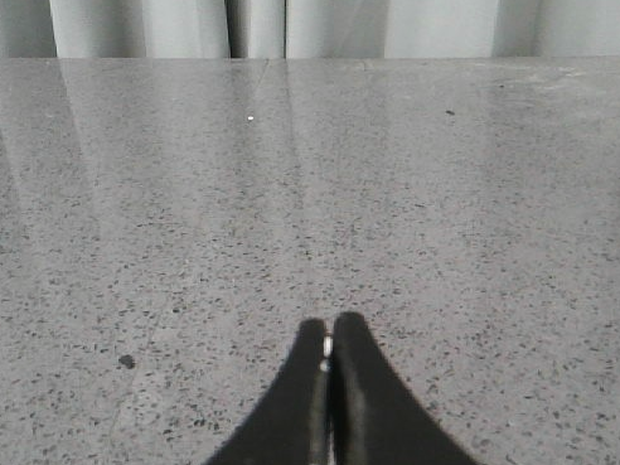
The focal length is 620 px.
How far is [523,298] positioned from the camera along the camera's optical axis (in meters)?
0.272

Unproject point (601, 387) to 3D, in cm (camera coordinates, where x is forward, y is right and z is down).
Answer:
(22.5, 10.5, 5.5)

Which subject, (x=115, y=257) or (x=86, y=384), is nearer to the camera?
(x=86, y=384)

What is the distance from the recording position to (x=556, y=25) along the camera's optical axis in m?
0.654

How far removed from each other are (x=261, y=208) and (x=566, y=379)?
0.610 feet

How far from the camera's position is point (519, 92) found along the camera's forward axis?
1.769 feet

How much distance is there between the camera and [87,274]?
0.297 metres

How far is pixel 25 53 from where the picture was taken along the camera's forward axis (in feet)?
2.328

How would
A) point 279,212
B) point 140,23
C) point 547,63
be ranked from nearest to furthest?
point 279,212, point 547,63, point 140,23

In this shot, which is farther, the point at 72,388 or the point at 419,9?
the point at 419,9

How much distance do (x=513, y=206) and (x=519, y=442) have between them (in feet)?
0.570

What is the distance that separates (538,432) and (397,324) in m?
0.070

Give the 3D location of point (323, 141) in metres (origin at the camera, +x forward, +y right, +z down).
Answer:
(0.445, 0.010, -0.066)

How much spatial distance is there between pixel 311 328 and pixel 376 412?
29 mm

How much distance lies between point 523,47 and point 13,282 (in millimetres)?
574

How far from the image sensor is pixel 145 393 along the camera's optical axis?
0.228 meters

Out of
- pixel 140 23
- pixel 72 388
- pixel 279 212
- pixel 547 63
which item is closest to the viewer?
pixel 72 388

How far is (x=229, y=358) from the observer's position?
24.3 centimetres

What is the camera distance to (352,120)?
482 millimetres

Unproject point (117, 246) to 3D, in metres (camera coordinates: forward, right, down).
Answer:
(0.319, -0.097, 0.007)

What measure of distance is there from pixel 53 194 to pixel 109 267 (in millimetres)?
99

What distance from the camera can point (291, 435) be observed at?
7.6cm

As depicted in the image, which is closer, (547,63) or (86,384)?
(86,384)
